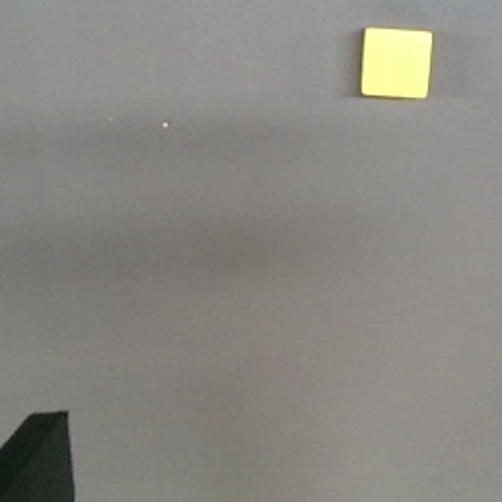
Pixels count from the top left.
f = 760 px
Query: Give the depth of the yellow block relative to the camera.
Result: Approximately 22.1 inches.
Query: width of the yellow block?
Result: Approximately 2.0 inches.
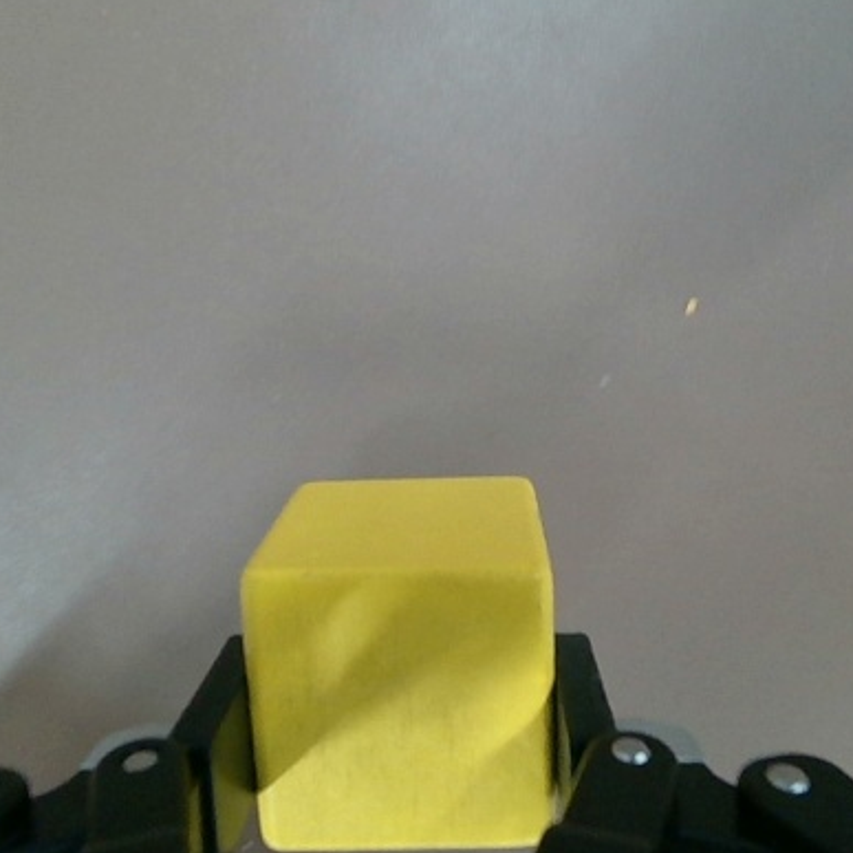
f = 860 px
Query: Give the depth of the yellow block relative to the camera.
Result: Approximately 5.2 inches.
